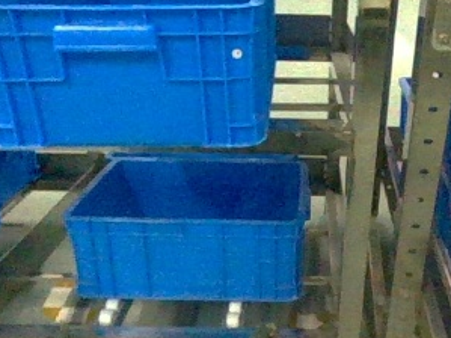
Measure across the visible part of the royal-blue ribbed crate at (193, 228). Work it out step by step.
Real size ≈ 40.2 cm
Endpoints: (68, 228), (302, 228)
Size in pixels = 302 - 68 = 234 px
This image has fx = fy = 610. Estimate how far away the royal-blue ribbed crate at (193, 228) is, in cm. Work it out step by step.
Depth = focal length · real size / size in pixels = 610 · 40.2 / 234 = 104.8 cm
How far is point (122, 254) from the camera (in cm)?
106.3
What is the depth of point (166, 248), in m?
1.057
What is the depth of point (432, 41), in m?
0.746
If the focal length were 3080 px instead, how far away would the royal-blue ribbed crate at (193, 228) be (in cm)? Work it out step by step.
Depth = focal length · real size / size in pixels = 3080 · 40.2 / 234 = 529.1 cm
